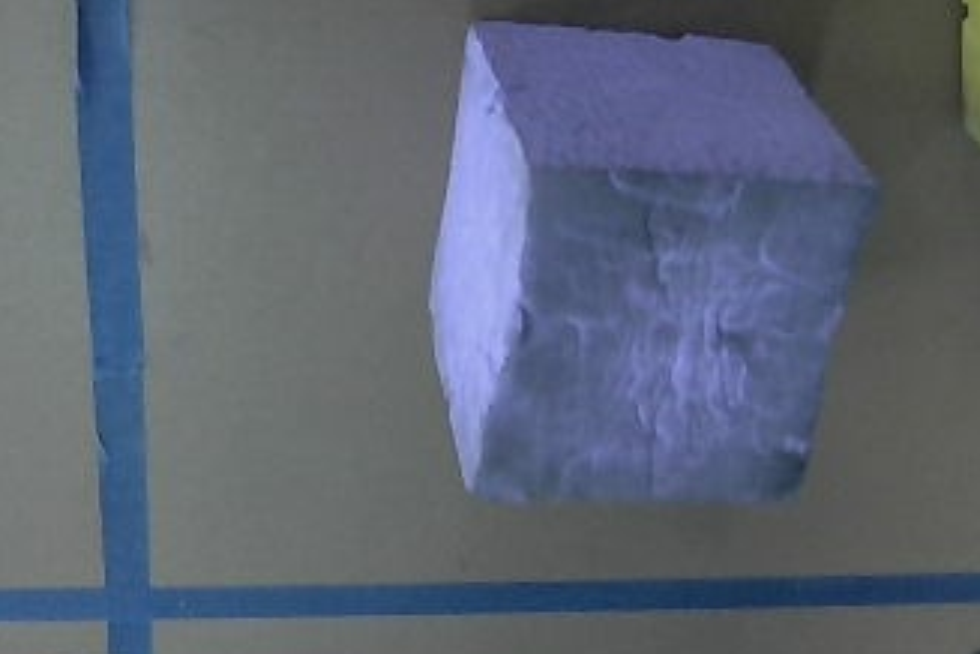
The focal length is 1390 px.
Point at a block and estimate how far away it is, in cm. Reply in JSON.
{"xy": [660, 211], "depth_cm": 21.1}
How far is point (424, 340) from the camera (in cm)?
28.7
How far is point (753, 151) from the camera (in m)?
0.219
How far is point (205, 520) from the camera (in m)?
0.304
